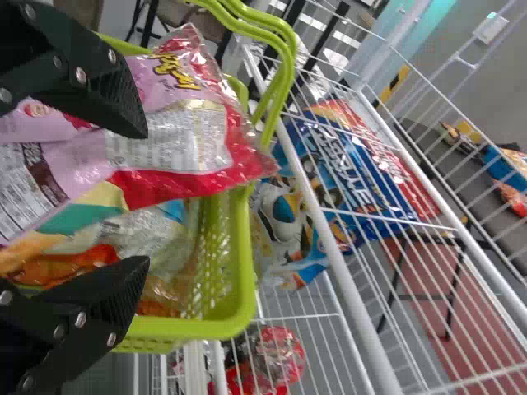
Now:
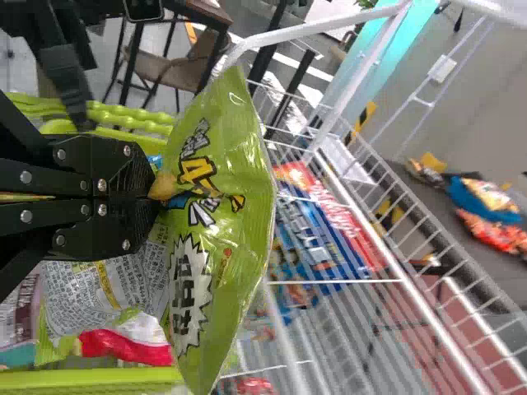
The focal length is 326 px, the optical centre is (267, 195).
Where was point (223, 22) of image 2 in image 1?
out of view
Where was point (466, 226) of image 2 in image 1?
[503, 198]
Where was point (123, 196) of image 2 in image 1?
moved
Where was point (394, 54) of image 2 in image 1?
[437, 11]
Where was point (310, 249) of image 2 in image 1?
[353, 191]
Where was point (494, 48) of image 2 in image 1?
out of view
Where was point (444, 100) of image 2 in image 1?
[489, 63]
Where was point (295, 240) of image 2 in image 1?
[337, 180]
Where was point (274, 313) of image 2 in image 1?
[329, 240]
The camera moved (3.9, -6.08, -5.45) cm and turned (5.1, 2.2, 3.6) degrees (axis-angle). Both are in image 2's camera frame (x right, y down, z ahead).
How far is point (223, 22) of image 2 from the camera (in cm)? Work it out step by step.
Match in image 1: out of view, so can't triangulate
Estimated depth ≈ 128.3 cm
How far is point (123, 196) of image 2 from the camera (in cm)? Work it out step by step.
Match in image 1: it moved, so can't triangulate
Estimated depth ≈ 15.0 cm
